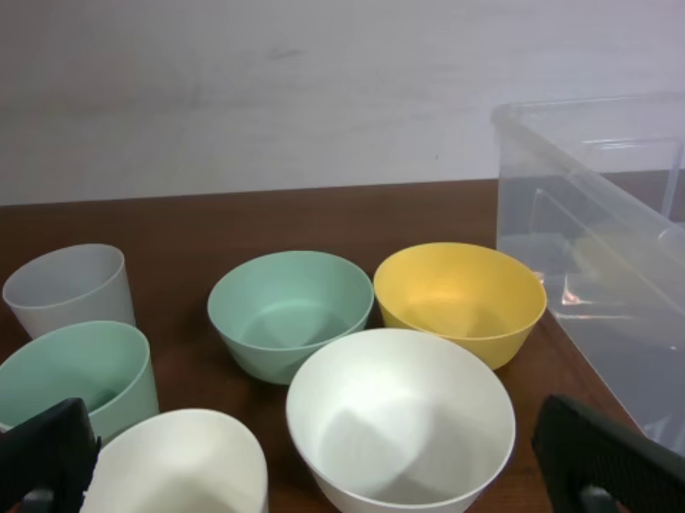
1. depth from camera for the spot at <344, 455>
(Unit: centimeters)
Close to 26 centimeters.
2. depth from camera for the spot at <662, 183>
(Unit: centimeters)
Close to 46 centimeters.
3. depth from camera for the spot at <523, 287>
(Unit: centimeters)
Close to 35 centimeters.
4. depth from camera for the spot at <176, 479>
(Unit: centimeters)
Close to 24 centimeters.
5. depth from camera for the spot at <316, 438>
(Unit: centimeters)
Close to 26 centimeters.
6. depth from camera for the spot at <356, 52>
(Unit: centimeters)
Close to 54 centimeters.
